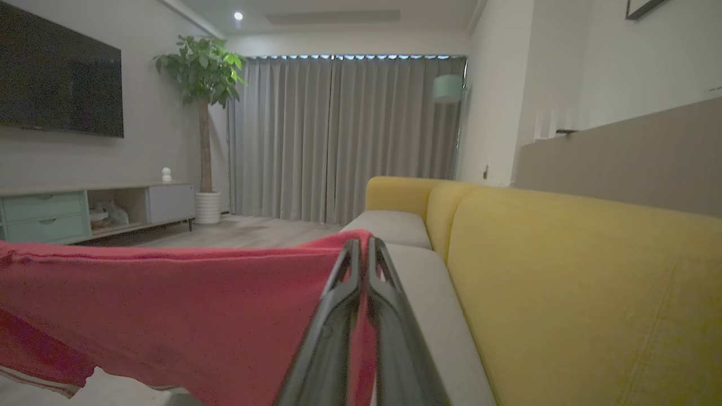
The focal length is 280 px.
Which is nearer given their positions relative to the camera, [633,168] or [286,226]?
[633,168]

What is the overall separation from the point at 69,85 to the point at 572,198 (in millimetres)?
2891

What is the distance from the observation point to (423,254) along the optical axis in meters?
1.227

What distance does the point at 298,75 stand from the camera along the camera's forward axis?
3327 millimetres

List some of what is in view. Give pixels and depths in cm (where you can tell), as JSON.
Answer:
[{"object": "potted tree", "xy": [203, 112], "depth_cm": 290.4}, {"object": "wall-mounted TV", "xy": [60, 79], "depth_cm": 173.7}, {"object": "yellow sofa", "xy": [563, 271], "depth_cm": 38.3}, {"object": "beige wall panel", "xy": [620, 158], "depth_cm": 67.8}, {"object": "low TV cabinet", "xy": [96, 211]}]

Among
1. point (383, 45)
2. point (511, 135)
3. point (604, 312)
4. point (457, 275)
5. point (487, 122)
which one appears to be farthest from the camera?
point (383, 45)

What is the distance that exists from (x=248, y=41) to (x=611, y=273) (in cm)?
412.9

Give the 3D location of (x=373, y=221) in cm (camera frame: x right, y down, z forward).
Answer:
(8.0, -3.0, 193.7)

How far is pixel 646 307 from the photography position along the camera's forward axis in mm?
261

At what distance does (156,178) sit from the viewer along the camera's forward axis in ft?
8.681

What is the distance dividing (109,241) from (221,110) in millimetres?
2054

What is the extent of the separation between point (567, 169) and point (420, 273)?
61.0 centimetres

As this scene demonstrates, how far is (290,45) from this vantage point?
322.9 cm

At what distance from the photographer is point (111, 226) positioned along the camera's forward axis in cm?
208.0

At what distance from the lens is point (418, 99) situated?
312.5cm

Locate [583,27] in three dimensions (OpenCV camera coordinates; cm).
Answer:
(103.2, -92.3, 123.4)

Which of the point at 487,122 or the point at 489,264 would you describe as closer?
the point at 489,264

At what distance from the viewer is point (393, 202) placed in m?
2.553
